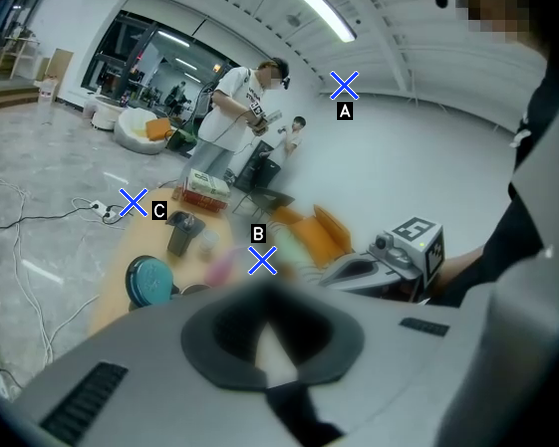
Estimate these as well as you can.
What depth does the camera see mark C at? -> 3.2 ft
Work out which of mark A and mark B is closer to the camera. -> mark B
